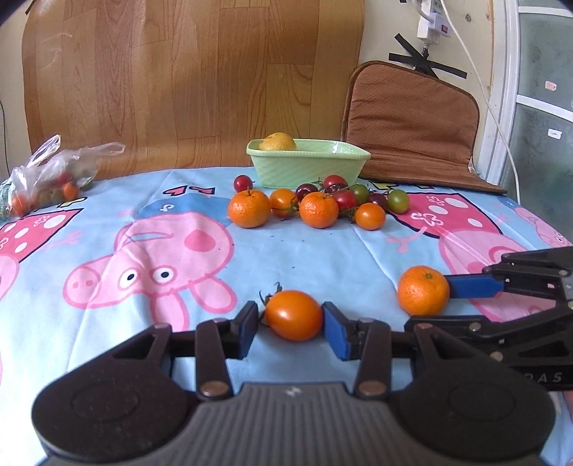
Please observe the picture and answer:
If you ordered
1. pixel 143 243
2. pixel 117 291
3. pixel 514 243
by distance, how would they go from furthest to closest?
pixel 514 243, pixel 143 243, pixel 117 291

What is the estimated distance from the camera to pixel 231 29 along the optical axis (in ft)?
1.145

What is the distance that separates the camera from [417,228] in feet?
0.900

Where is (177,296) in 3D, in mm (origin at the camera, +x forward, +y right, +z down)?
(175, -83, 35)

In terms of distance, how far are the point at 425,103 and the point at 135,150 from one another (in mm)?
629

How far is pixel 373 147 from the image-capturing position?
522 millimetres

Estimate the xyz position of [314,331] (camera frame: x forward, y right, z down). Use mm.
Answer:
(145, 12, 47)

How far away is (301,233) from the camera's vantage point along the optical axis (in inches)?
10.06

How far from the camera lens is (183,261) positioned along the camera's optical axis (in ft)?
0.687

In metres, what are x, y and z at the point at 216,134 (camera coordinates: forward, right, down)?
(0.479, -0.152, -0.222)

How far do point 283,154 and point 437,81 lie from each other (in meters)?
0.445

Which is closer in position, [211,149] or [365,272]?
[365,272]

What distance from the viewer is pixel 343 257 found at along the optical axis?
0.225m

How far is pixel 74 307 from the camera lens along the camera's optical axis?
15.0 centimetres

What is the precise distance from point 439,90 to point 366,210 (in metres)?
0.456

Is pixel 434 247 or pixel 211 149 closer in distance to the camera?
pixel 434 247

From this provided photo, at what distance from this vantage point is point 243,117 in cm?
46.8

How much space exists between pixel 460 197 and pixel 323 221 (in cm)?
29.1

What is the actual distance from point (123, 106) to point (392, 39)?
57.2 cm

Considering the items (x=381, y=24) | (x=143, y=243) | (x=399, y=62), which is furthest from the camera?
(x=399, y=62)

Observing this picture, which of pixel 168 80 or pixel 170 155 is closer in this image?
pixel 168 80

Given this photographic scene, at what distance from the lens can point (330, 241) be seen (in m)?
0.246

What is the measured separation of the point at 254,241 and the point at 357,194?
0.146 m
